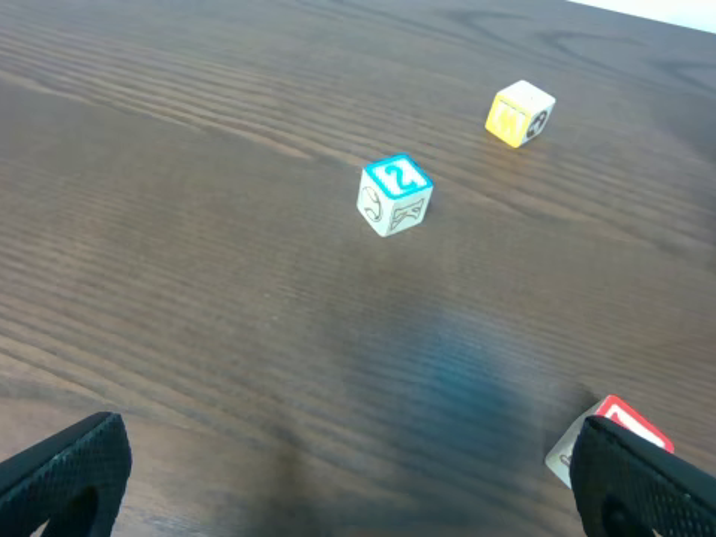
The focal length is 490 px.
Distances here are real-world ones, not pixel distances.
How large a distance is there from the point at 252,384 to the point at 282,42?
29.8cm

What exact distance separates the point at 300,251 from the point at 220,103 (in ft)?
0.468

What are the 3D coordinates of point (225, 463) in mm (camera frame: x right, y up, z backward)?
(-54, -79, -195)

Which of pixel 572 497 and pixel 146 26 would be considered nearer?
pixel 572 497

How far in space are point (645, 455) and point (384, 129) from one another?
29.5 cm

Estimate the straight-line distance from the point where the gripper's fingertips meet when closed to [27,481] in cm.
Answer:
5.2

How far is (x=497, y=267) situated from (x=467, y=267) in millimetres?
18

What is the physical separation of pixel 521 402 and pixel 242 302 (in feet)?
0.467

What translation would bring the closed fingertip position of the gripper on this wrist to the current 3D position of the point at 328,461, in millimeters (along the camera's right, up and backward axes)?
(-9, -46, -105)

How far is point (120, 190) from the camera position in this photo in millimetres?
276

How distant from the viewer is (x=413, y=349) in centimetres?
23.7

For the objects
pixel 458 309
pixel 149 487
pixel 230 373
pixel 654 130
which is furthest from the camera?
pixel 654 130

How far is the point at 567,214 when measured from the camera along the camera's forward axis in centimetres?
31.1

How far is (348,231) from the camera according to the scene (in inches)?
10.94

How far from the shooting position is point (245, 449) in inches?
7.83

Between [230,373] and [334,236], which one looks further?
[334,236]

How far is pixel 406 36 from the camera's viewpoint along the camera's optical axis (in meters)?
0.426

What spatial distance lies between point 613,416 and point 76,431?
19.0 cm

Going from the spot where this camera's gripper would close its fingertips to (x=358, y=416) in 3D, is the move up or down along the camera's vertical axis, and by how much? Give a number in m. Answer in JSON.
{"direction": "down", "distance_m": 0.031}

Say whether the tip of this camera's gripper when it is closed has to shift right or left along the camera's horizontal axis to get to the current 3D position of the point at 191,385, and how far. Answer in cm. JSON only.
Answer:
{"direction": "left", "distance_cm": 7.1}

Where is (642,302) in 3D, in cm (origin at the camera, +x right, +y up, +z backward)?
(15.9, -1.9, -27.3)

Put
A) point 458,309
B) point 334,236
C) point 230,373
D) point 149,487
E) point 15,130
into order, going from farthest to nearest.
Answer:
1. point 15,130
2. point 334,236
3. point 458,309
4. point 230,373
5. point 149,487

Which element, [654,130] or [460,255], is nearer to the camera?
[460,255]

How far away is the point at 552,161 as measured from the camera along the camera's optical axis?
1.119 feet

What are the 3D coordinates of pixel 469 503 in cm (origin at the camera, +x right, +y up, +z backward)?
(4.5, -9.5, -19.7)

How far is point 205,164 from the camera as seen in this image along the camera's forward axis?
11.71 inches

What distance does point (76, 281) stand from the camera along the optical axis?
0.237m
